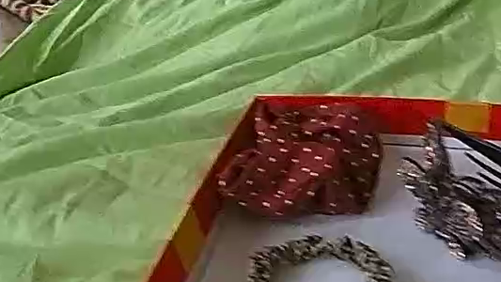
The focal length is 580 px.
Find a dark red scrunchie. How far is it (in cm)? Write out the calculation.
Position in the image: (316, 160)
Edges: (231, 160), (380, 162)
Size in the image = √((380 - 231)² + (162 - 160)²) = 149 px
Physical size ≈ 7.4 cm
Distance from the camera = focal length × physical size / size in the image = 580 × 7.4 / 149 = 28.8 cm
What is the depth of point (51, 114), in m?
0.406
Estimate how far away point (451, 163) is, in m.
0.248
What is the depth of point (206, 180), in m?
0.274
